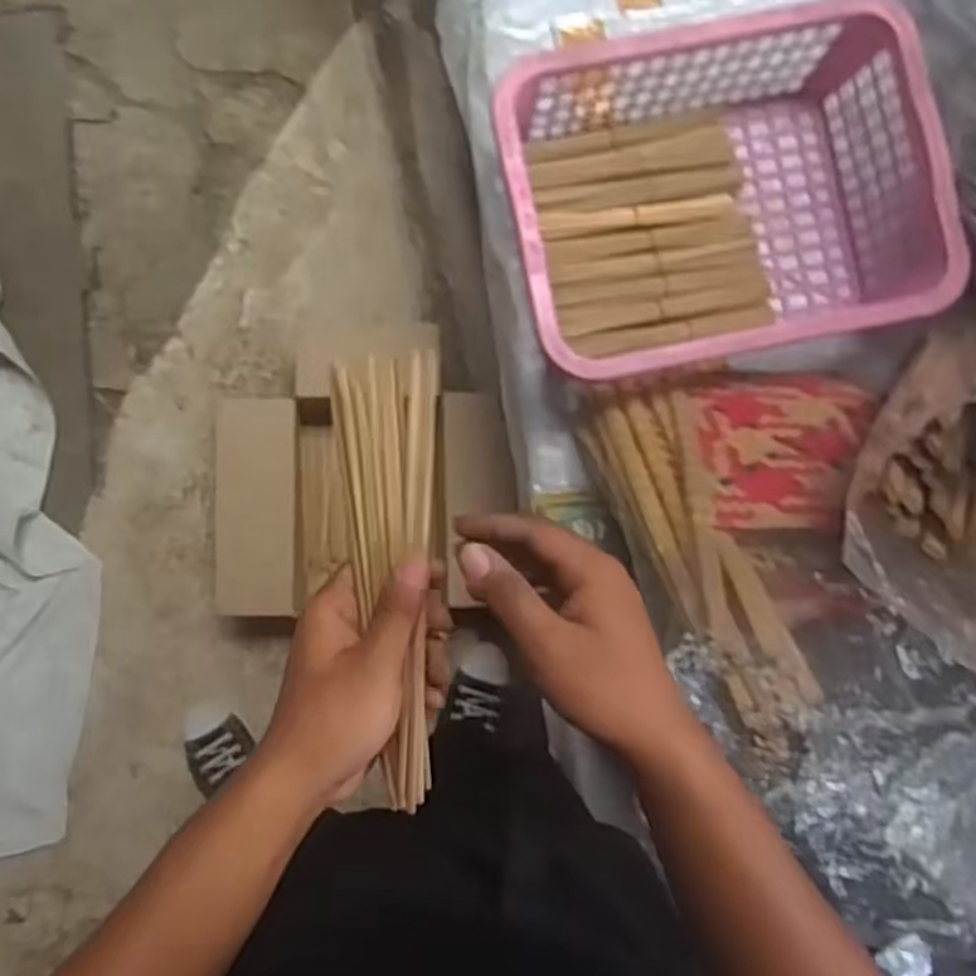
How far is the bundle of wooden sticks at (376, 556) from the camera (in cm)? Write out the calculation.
Edges: (396, 354), (396, 810)
Actual size ≈ 23.1 cm
Apparent size = 810 - 354 = 456 px
Focal length ≈ 870 px
Depth = focal length * actual size / apparent size = 870 * 23.1 / 456 = 44.1 cm
